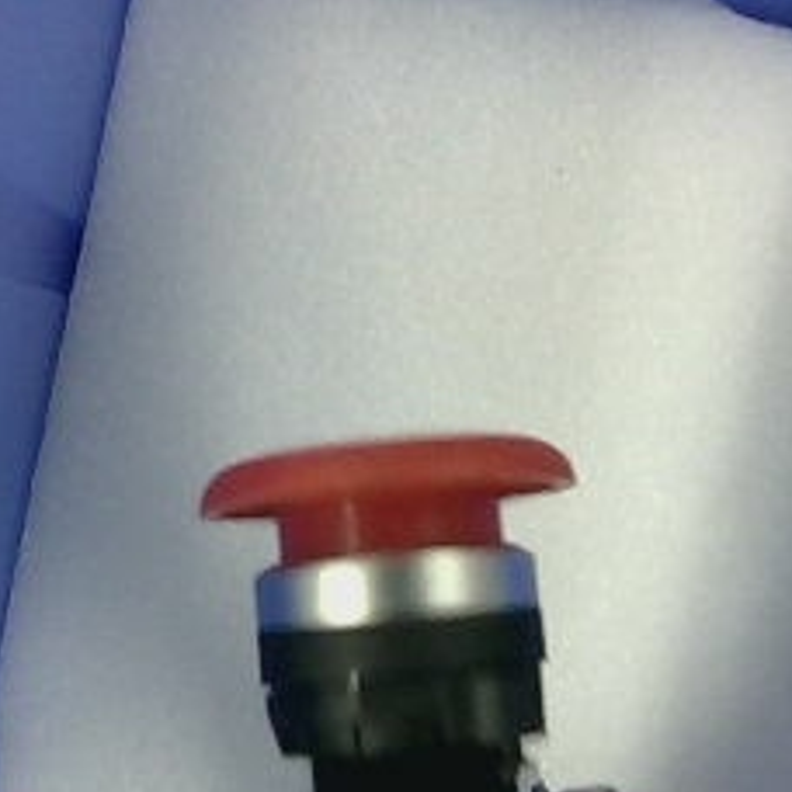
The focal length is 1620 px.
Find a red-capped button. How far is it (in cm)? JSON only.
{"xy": [425, 491], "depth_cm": 15.6}
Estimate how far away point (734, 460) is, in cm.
23.9
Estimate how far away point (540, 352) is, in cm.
24.0
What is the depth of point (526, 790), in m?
0.160
